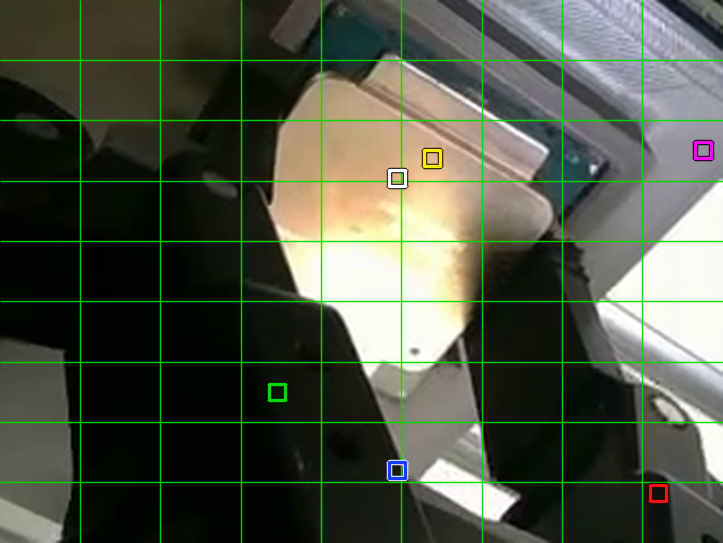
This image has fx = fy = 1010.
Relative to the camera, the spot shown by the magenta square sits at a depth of 15.9 centimeters.
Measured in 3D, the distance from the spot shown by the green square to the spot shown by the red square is 4.3 centimeters.
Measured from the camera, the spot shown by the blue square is 8.1 centimeters away.
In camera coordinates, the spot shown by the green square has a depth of 8.0 centimeters.
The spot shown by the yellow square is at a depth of 13.8 centimeters.
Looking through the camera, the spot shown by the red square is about 10.1 centimeters away.
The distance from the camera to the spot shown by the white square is 14.0 centimeters.
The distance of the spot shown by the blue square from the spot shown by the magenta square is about 10.0 centimeters.
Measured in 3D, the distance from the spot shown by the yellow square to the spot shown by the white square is 0.6 centimeters.
